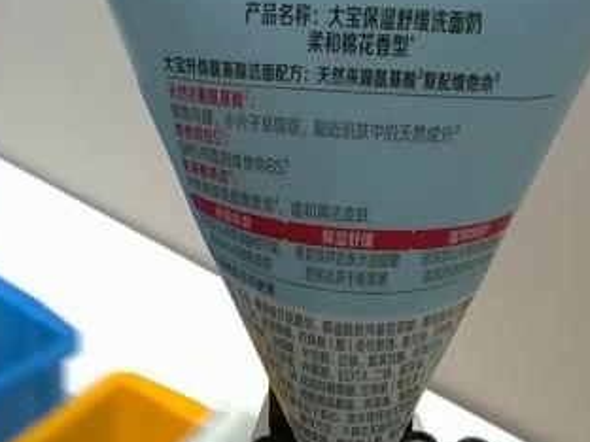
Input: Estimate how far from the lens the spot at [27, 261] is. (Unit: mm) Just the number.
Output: 641
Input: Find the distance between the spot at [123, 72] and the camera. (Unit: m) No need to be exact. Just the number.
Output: 0.65
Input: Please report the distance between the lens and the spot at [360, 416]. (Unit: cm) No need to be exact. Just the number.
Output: 12
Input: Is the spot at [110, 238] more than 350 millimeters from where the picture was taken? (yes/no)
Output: Yes.
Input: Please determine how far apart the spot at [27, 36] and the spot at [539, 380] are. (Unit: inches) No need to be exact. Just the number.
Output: 21
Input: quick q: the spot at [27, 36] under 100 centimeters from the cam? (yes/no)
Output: Yes.
